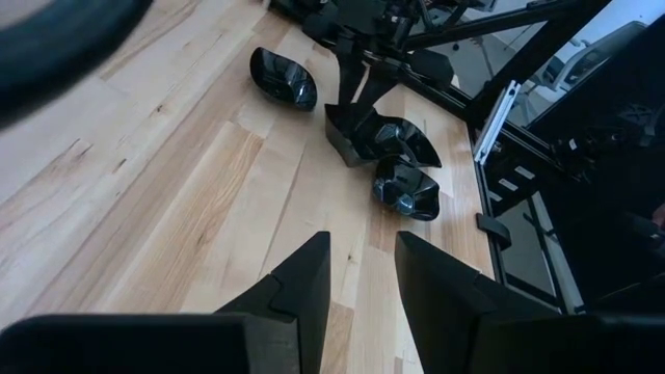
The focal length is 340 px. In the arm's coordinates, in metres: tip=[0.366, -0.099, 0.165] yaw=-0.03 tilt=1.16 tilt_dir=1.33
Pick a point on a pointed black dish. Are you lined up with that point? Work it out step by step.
Pointed black dish: at (283, 78)
Going straight down, the gripper lands: below the picture
Gap right in the picture ≈ -0.019 m
Gap up in the picture ≈ 0.316 m
Picture right, in the arm's axes = (cos(yaw), sin(yaw)) = (cos(-0.03), sin(-0.03)) = (1.000, -0.030)
Picture up, in the arm's axes = (-sin(yaw), cos(yaw)) = (0.030, 1.000)
Move = gap right * picture right + gap up * picture up = -0.019 * (1.000, -0.030) + 0.316 * (0.030, 1.000) = (-0.010, 0.317) m
Target = tip + move = (0.366, -0.099) + (-0.010, 0.317) = (0.356, 0.218) m
Length of the move = sqrt((-0.010)^2 + 0.317^2) = 0.317 m
Lined up (within 0.02 m)? 0.317 >= 0.02, so no
